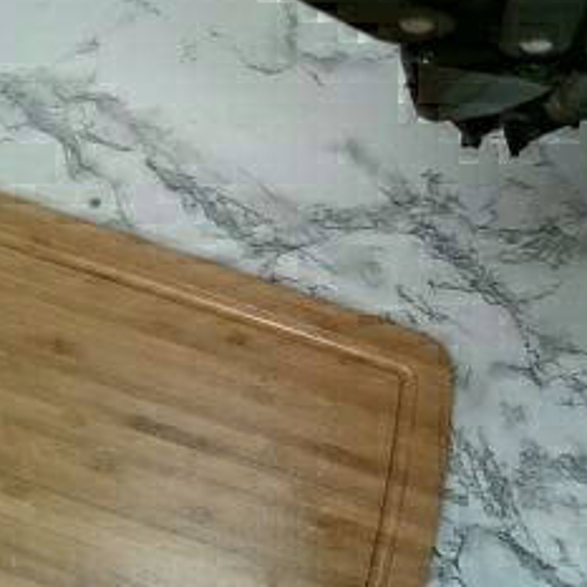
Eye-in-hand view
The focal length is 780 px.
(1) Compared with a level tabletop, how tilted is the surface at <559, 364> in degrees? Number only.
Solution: 0
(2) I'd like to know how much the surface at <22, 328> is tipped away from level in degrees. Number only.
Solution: 1
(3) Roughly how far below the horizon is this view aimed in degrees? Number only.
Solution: 74
